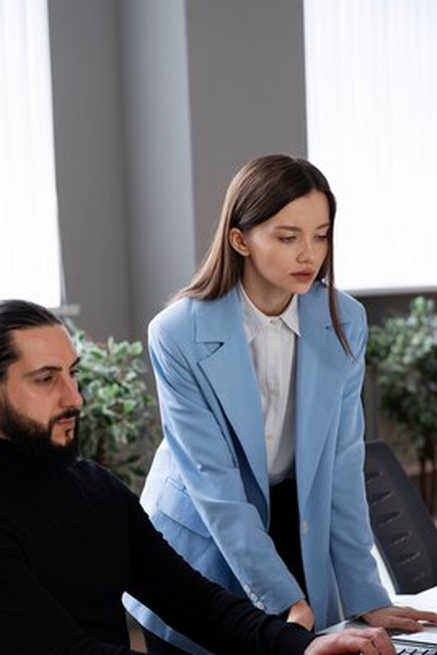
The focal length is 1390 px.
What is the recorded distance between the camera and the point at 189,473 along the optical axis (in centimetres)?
263

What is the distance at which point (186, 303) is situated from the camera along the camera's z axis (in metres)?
2.72

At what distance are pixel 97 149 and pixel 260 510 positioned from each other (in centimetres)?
310

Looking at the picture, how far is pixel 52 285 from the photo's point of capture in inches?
210

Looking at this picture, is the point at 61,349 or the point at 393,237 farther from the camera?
the point at 393,237

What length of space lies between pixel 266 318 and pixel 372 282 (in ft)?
14.4

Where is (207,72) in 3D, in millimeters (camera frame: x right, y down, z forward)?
(-43, -1019, 5619)

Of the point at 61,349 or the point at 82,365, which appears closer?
the point at 61,349

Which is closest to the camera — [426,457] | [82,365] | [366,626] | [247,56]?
[366,626]

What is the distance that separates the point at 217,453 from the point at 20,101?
285 centimetres

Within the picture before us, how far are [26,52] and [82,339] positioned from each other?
3.57 ft

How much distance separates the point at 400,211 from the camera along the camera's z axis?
733cm

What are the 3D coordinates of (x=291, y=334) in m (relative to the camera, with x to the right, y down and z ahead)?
(0.15, 0.01, 2.79)

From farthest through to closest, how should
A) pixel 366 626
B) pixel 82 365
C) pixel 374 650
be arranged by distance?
pixel 82 365 > pixel 366 626 > pixel 374 650

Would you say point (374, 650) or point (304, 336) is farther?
point (304, 336)

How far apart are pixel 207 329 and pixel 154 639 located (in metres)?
0.60

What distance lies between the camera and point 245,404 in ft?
8.74

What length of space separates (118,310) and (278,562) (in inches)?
128

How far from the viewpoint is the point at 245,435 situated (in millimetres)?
2654

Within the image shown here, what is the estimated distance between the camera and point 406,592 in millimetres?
3181

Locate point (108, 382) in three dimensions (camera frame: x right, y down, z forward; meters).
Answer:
(-0.38, 0.19, 4.75)

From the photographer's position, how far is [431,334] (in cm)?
672

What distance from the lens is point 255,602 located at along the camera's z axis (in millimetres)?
2549
